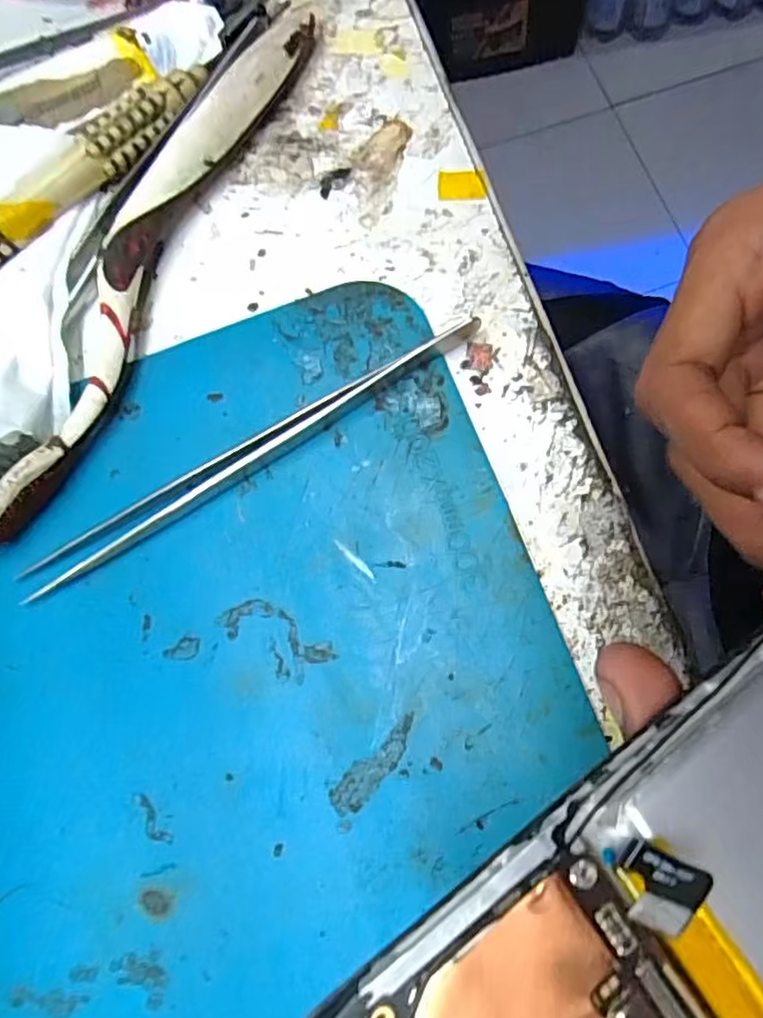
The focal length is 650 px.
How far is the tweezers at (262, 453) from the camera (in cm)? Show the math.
Edges: (25, 597), (475, 318)
Physical span across the line of sight ≈ 13.5 cm
Span in the image = √((475 - 25)² + (597 - 318)²) = 529 px
Distance from the camera = focal length × physical span / span in the image = 650 × 13.5 / 529 = 16.6 cm
